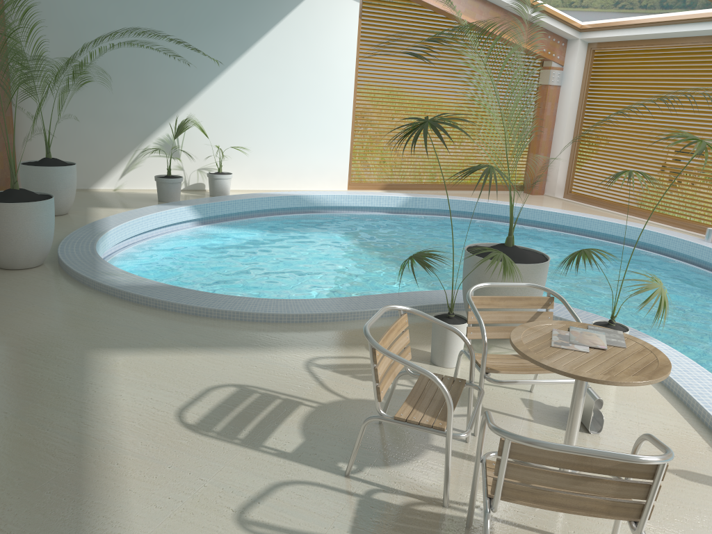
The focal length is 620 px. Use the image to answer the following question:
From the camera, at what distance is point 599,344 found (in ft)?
9.39

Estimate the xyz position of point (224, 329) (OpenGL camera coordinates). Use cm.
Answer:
(-99, -47, -462)

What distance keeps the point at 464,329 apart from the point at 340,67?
305 inches

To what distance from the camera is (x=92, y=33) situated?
9.19 m

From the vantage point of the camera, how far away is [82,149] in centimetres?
957

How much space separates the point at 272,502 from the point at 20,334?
2556mm

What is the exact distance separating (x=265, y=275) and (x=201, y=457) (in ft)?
13.0

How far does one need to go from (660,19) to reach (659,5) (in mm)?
6888

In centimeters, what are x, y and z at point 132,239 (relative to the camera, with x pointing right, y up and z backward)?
(-284, 35, -785)

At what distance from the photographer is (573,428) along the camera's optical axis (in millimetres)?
2920

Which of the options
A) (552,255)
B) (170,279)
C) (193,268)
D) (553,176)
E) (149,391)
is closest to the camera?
(149,391)

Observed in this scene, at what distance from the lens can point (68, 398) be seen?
3.48 m

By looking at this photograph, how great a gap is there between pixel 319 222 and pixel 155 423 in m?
6.81

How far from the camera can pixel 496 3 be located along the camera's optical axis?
11.2 meters

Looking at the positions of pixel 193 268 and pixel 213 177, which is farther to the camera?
pixel 213 177

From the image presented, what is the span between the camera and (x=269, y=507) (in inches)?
107

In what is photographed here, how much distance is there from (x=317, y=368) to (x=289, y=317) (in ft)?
2.74

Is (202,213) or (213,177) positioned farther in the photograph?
(213,177)

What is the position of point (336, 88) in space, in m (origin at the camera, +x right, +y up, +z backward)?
(-0.35, 3.14, -10.85)

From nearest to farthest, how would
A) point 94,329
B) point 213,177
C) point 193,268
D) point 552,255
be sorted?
1. point 94,329
2. point 193,268
3. point 552,255
4. point 213,177

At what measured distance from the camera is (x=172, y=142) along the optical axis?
10.1 metres

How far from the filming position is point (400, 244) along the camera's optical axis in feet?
28.9
